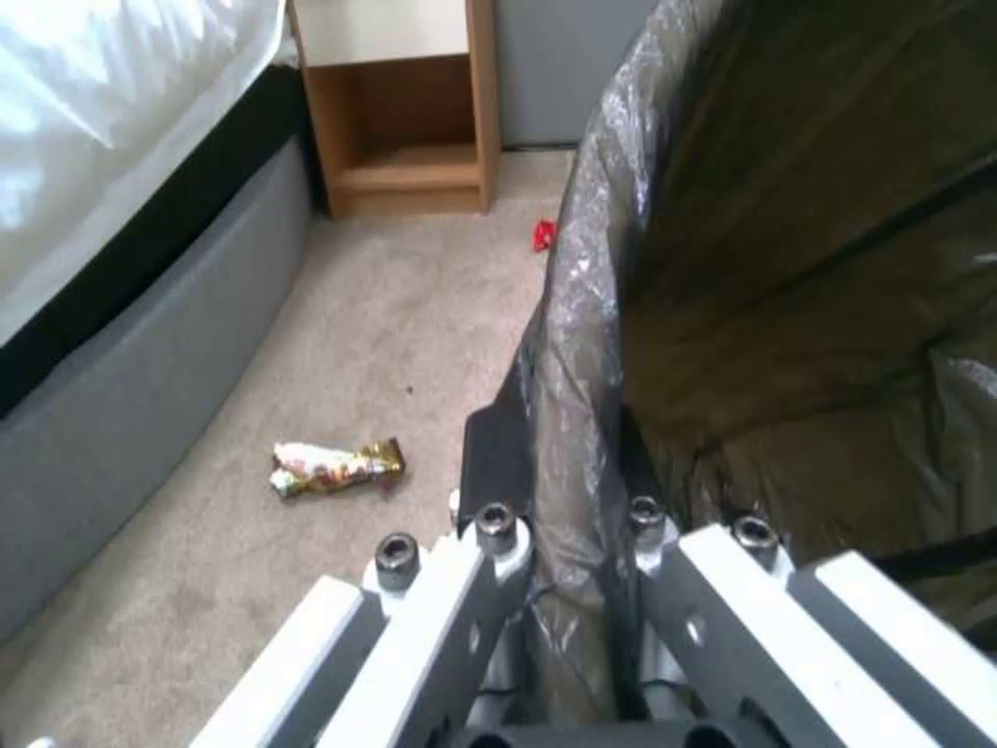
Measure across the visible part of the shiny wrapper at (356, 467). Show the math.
Real size ≈ 18.2 cm
Opposite edges: (274, 470), (403, 466)
Apparent size = √((403 - 274)² + (470 - 466)²) = 129 px
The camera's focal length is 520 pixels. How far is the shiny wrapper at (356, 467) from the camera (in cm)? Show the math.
Distance from the camera = focal length · real size / apparent size = 520 · 18.2 / 129 = 73.4 cm
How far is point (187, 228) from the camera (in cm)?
82.7
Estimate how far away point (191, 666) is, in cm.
56.7
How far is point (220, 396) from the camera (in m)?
0.87
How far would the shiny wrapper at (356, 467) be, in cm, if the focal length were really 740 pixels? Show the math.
Distance from the camera = focal length · real size / apparent size = 740 · 18.2 / 129 = 104.4 cm
